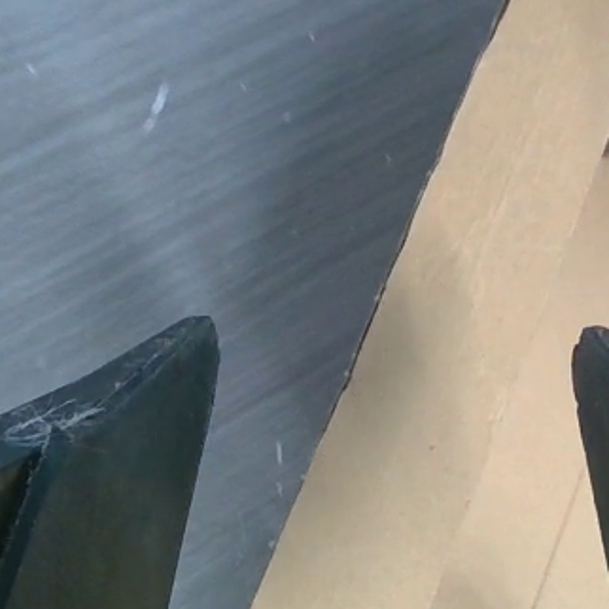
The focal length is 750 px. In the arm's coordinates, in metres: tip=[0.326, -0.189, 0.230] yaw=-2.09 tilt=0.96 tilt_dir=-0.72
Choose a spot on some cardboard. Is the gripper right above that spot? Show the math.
Cardboard: pixel (445, 496)
Spot straight below the gripper: (265, 300)
Offset right in the picture ≈ 0.029 m
Offset up in the picture ≈ -0.049 m
Picture right, in the arm's axes = (cos(yaw), sin(yaw)) = (cos(-2.09), sin(-2.09)) = (-0.496, -0.868)
Picture up, in the arm's axes = (-sin(yaw), cos(yaw)) = (0.868, -0.496)
Move = offset right · picture right + offset up · picture up = 0.029 · (-0.496, -0.868) + (-0.049) · (0.868, -0.496) = (-0.057, -0.001) m
Goal = tip + move = (0.326, -0.189) + (-0.057, -0.001) = (0.269, -0.190) m
Distance to move = √((-0.057)² + (-0.001)²) = 0.057 m
Lined up (within 0.02 m)? 0.057 ≥ 0.02, so no
